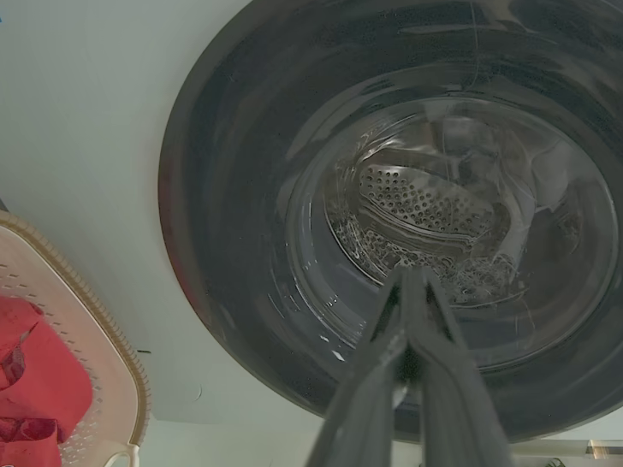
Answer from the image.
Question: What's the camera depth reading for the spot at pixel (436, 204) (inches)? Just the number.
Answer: 14.8

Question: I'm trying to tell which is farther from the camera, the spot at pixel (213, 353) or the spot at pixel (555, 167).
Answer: spot at pixel (213, 353)

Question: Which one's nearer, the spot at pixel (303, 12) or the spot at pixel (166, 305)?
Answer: spot at pixel (303, 12)

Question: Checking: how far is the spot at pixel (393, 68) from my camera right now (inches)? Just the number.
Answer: 11.6

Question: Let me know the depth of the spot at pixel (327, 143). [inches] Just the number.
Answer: 13.8

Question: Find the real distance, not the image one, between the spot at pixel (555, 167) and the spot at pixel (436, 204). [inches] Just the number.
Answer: 4.3

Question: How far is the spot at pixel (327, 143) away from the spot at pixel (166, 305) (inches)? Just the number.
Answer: 10.7

